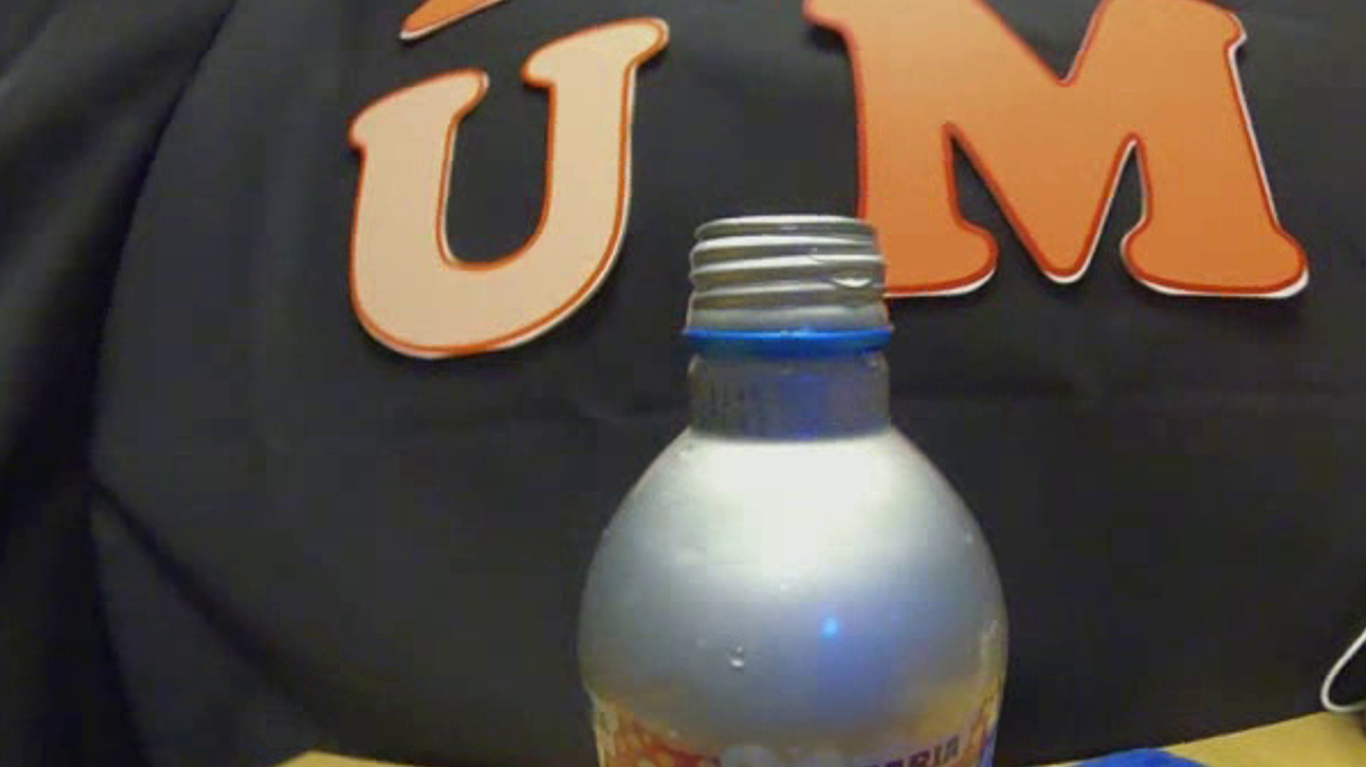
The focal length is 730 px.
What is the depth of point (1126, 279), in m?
0.438
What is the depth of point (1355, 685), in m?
0.461
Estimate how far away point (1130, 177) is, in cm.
43.6
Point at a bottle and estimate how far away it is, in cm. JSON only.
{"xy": [795, 595], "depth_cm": 8.6}
